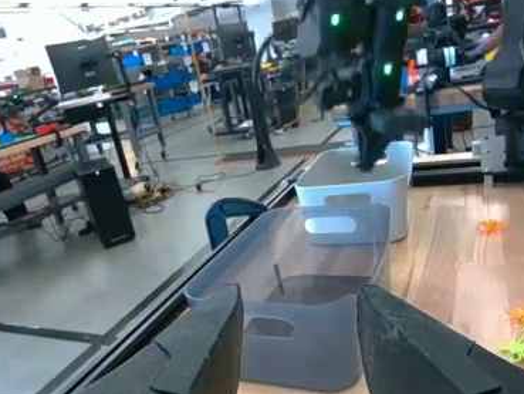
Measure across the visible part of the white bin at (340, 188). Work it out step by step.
Actual size: about 14.4 cm
Edge pixels: (297, 182), (406, 192)
Size in pixels = sqrt((406 - 297)^2 + (192 - 182)^2) = 109 px
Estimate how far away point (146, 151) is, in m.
5.539
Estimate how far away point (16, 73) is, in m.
4.264
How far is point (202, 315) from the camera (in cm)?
8.6
